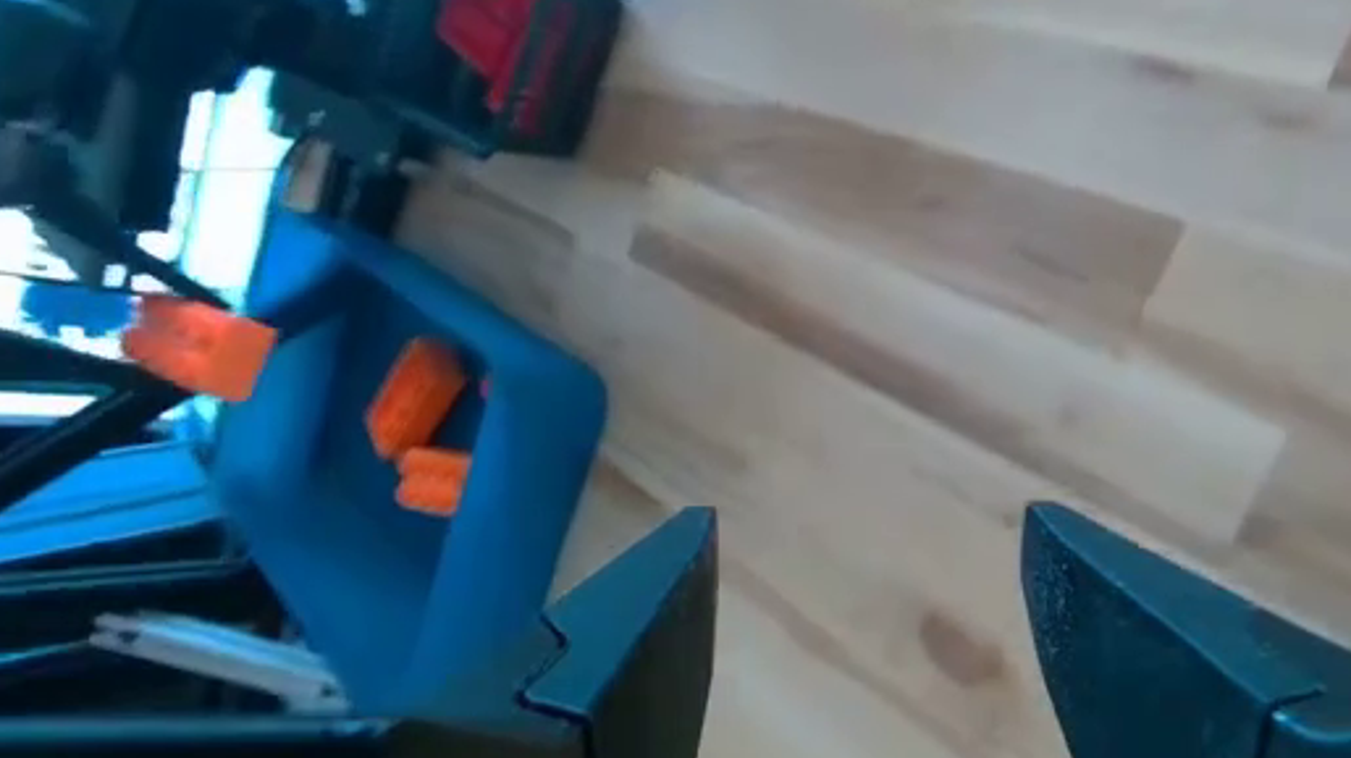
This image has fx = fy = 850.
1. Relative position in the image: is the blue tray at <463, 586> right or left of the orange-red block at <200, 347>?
Right
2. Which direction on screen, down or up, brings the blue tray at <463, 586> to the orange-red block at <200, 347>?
Up
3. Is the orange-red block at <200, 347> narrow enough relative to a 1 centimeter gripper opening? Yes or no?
No
